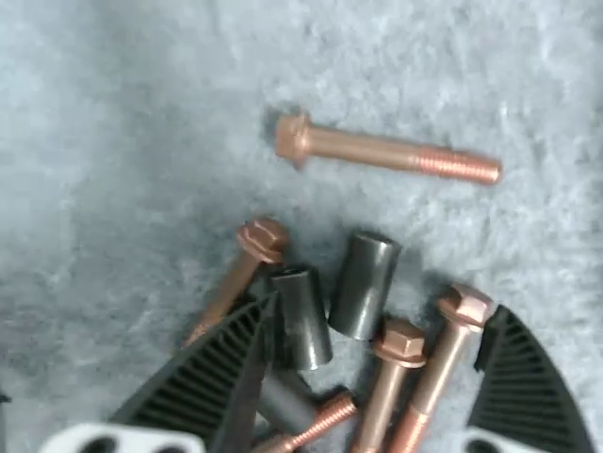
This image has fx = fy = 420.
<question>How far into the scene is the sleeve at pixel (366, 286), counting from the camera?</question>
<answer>About 5.5 inches from the camera.</answer>
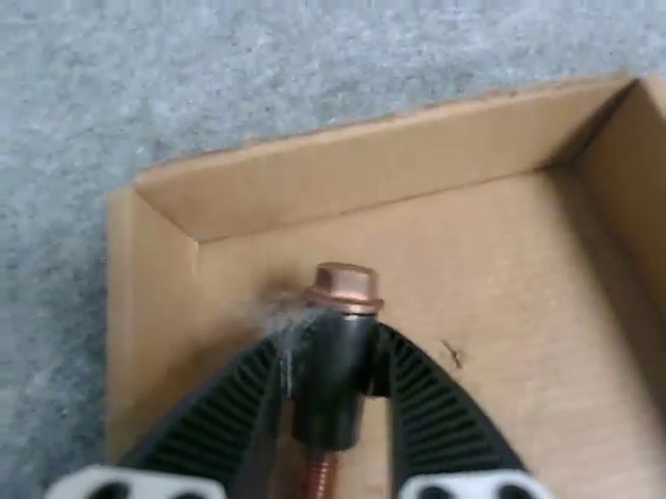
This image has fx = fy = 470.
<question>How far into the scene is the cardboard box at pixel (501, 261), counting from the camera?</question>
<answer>About 6.1 inches from the camera.</answer>
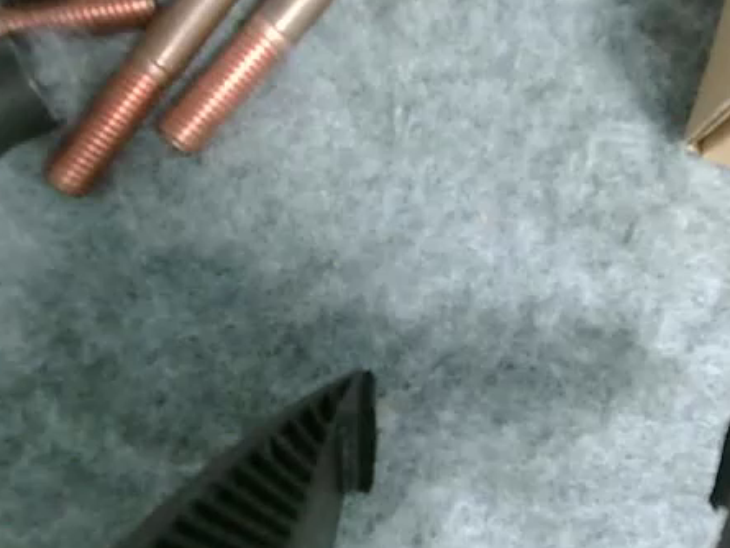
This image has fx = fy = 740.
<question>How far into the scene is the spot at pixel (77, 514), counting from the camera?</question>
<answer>About 5.2 inches from the camera.</answer>
